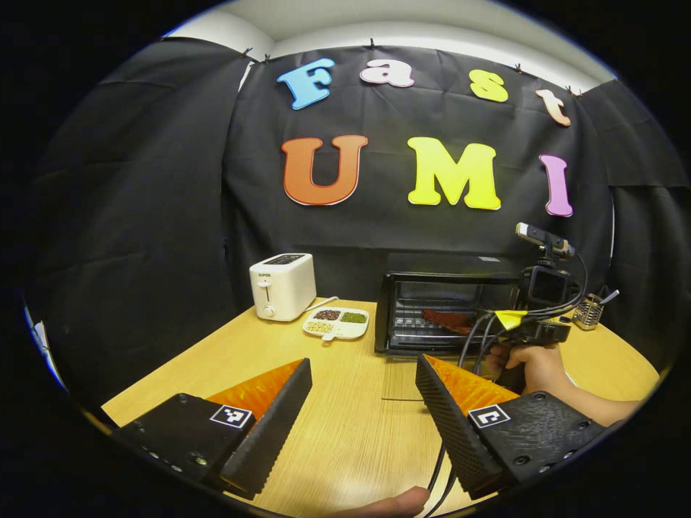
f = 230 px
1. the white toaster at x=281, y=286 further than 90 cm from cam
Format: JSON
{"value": false}
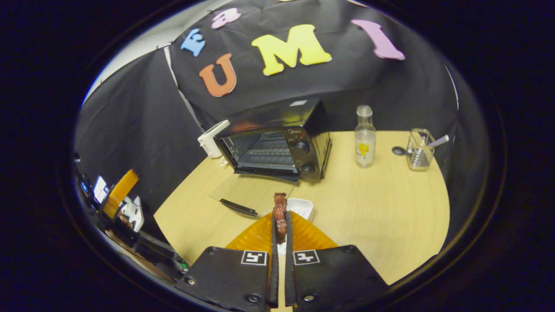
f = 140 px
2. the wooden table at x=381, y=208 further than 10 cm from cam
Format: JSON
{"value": true}
